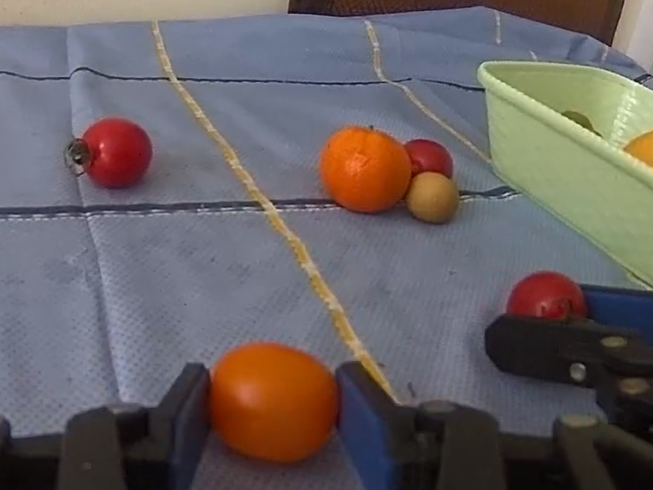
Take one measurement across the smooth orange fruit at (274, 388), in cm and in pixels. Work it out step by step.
Real size ~ 2.8 cm
Endpoints: (274, 342), (274, 464)
Apparent size = 464 - 342 = 122 px
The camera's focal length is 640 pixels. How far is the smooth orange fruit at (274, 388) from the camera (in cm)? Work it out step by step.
Depth = focal length * real size / apparent size = 640 * 2.8 / 122 = 14.7 cm
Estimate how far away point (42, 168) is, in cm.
25.8
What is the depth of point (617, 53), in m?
0.591
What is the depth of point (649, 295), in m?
0.185
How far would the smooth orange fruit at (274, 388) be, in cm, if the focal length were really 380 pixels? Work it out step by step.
Depth = focal length * real size / apparent size = 380 * 2.8 / 122 = 8.7 cm
